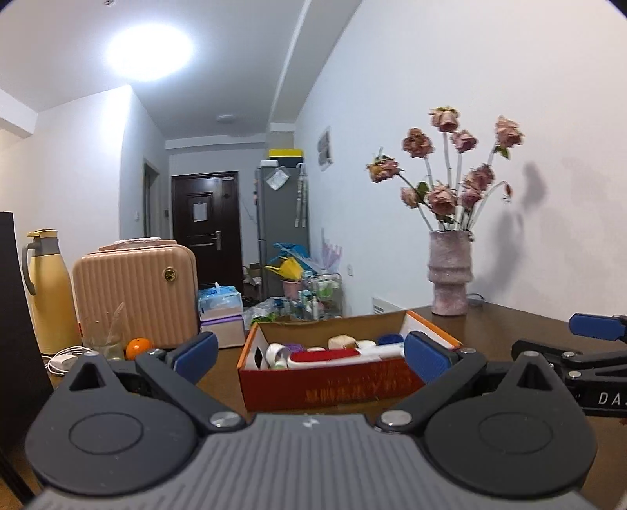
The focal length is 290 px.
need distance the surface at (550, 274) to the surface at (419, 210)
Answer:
72.1 centimetres
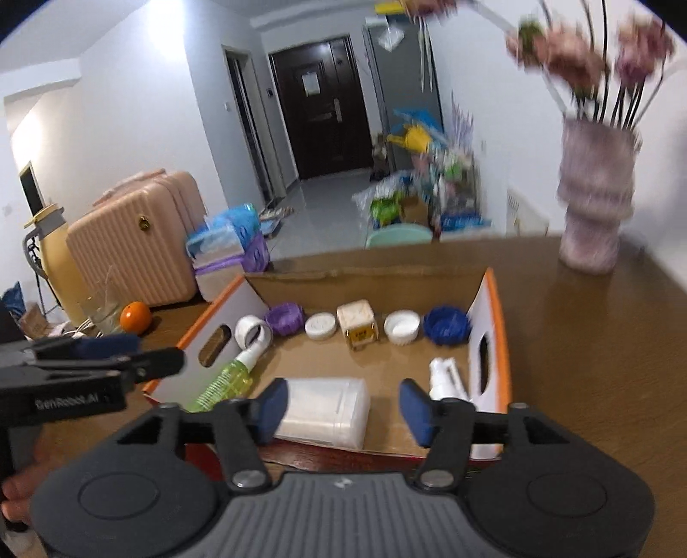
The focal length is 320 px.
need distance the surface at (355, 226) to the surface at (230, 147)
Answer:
148.0 centimetres
